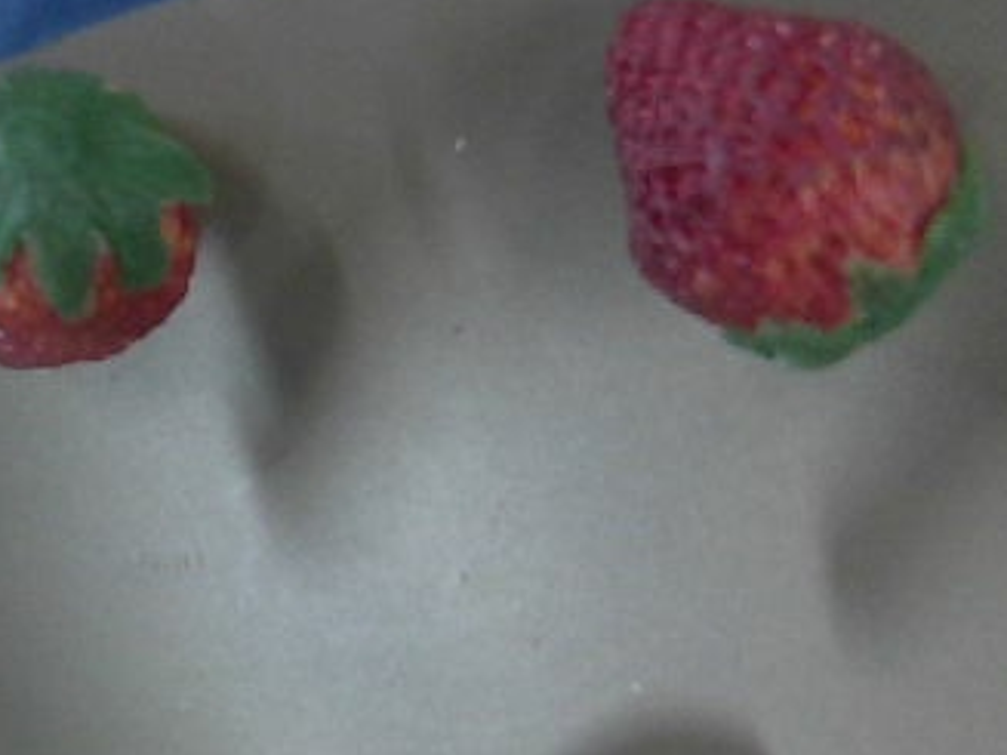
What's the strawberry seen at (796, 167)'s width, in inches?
1.3 in.

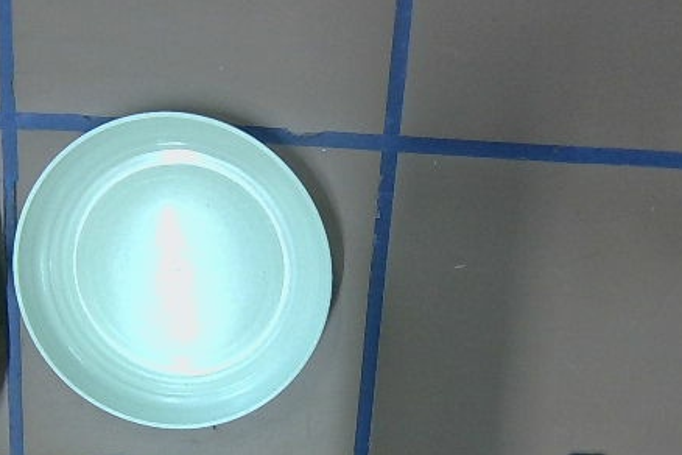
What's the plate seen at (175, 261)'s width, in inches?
7.6 in.

